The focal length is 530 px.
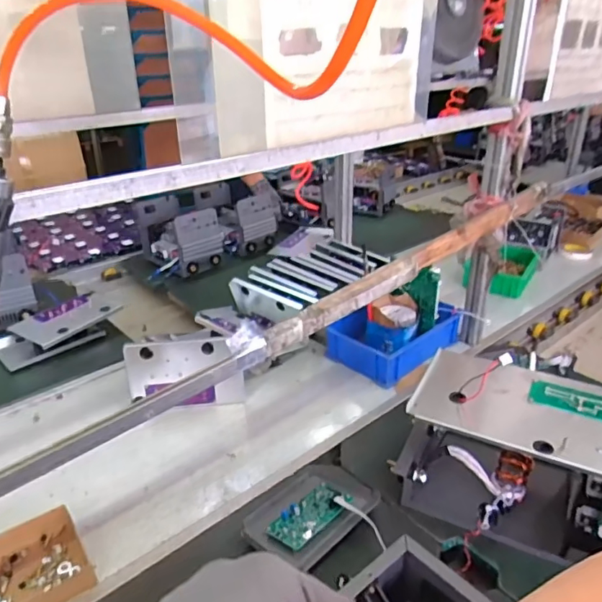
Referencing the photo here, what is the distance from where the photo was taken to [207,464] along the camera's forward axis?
0.95 metres

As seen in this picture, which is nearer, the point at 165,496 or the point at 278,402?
the point at 165,496

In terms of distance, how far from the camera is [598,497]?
72.5cm

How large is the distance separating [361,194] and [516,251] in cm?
77.3

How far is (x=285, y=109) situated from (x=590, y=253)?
69.32 inches

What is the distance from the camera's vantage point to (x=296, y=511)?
2.627ft

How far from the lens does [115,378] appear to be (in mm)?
1216

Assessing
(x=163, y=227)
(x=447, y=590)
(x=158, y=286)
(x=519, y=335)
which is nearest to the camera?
(x=447, y=590)

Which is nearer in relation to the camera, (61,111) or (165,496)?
(165,496)

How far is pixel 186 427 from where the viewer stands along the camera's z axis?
1.05 meters

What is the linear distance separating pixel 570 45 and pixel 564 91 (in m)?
0.09

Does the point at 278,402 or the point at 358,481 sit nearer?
the point at 358,481

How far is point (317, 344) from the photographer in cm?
130.3

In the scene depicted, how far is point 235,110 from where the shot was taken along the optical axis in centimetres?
62.5

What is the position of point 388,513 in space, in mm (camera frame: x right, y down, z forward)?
(141, 343, 850)

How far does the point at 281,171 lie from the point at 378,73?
4.669 ft

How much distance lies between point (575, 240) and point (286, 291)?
1.37 meters

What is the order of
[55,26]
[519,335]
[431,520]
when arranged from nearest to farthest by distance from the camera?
[431,520] < [55,26] < [519,335]

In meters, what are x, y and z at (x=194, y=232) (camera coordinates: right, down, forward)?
(-0.332, -0.211, 1.639)

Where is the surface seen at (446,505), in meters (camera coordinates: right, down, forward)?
(0.228, 0.320, 0.824)

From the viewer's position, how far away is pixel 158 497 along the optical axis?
2.862ft

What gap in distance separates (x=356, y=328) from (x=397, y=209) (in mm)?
1243

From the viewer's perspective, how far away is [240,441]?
3.328 ft
